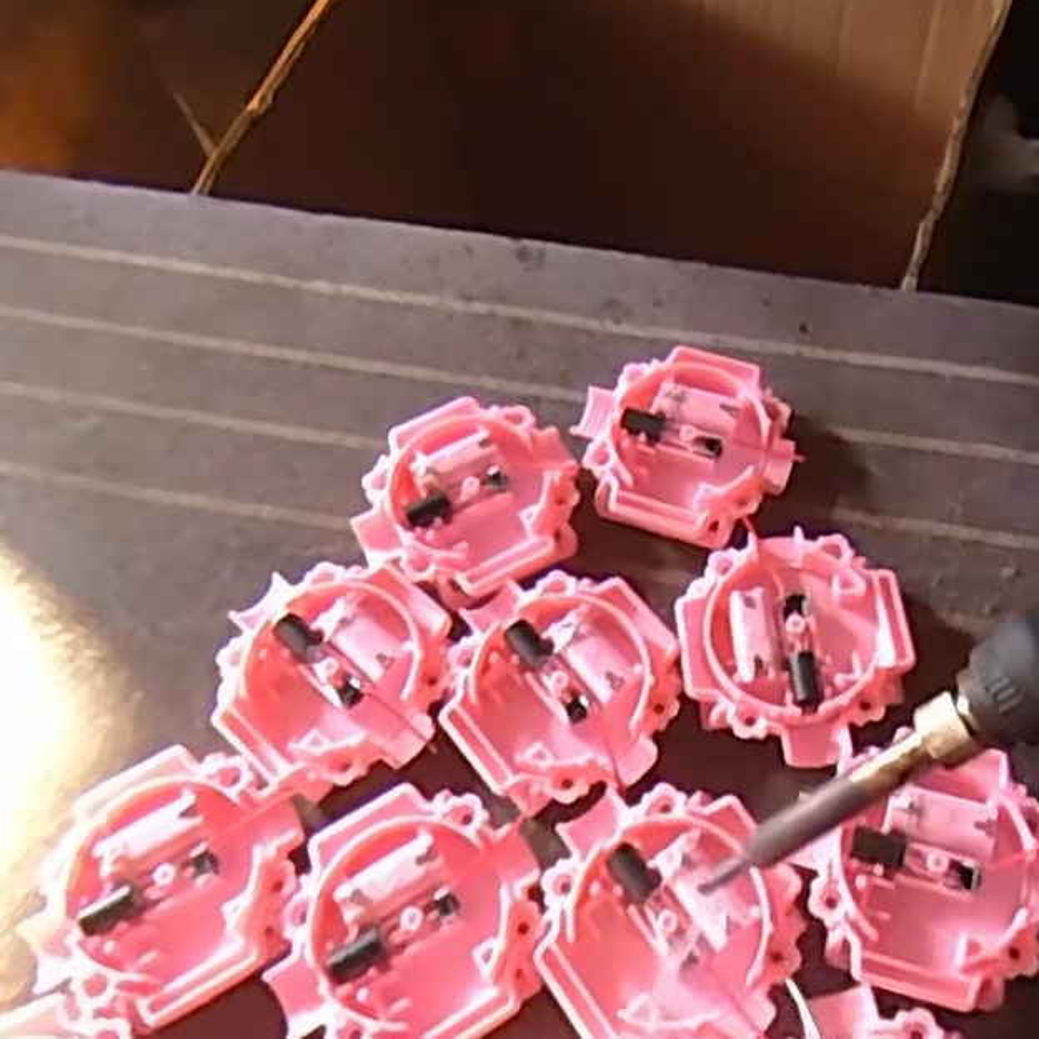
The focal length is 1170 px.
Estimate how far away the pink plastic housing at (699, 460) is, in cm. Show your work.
Edge pixels: (583, 455), (799, 455)
Real size ≈ 5.6 cm
Apparent size = 799 − 583 = 216 px
Depth = focal length × real size ÷ apparent size = 1170 × 5.6 ÷ 216 = 30.3 cm
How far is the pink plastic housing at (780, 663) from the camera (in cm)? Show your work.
Edge pixels: (679, 645), (914, 645)
Real size ≈ 5.5 cm
Apparent size = 914 − 679 = 235 px
Depth = focal length × real size ÷ apparent size = 1170 × 5.5 ÷ 235 = 27.4 cm
